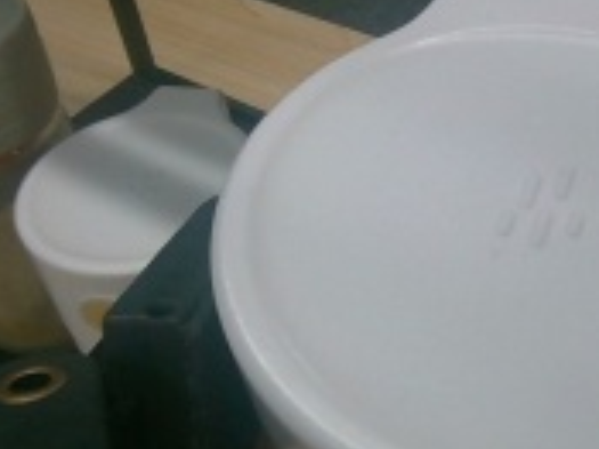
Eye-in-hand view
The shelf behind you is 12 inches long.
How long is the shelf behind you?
12 inches
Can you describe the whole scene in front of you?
A large white round lid with a few small raised marks fills much of the right side of this slightly blurry close-up. A smaller white lidded container and part of a jar are on the left, with dark blue-green parts in front of them. Light wood-coloured surfaces show in the background.
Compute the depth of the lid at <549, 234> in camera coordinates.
3in.
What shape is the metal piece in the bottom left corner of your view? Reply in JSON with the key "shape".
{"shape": "ring"}
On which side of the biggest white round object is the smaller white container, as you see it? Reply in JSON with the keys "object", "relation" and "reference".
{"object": "smaller white container", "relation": "to the left of", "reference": "biggest white round object"}
